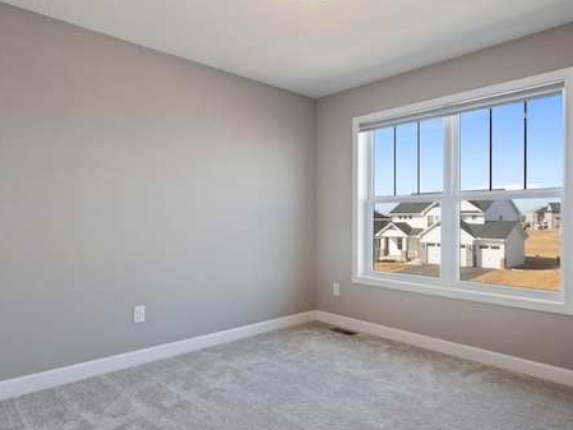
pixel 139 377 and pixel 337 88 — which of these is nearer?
pixel 139 377

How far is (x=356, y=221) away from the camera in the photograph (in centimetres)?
402

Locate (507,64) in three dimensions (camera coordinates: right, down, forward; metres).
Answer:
(1.62, -1.10, 2.92)

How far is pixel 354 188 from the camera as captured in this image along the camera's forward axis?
405cm

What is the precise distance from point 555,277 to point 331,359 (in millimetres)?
1732

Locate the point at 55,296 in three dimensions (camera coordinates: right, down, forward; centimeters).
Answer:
(-150, 53, 279)

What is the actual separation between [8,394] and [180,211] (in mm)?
1596

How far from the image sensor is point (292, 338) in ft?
12.3

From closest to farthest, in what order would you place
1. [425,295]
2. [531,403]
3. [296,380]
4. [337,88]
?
1. [531,403]
2. [296,380]
3. [425,295]
4. [337,88]

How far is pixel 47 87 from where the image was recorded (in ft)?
9.03

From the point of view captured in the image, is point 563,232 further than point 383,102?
No

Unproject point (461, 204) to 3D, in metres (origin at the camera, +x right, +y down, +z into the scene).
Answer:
(1.46, -0.09, 3.36)

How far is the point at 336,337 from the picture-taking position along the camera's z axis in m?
3.76

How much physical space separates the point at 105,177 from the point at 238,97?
4.62 ft

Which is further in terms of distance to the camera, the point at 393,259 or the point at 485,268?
the point at 393,259

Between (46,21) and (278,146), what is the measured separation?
6.88ft

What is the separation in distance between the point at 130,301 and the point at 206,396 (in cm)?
99

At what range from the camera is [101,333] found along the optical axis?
2996 mm

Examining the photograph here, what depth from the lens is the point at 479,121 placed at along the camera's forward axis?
3236mm

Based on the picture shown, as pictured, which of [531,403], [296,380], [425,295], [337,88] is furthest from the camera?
[337,88]

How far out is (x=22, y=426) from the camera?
225 cm

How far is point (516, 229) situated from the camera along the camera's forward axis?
10.00 feet

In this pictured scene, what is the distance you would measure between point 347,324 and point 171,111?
255cm
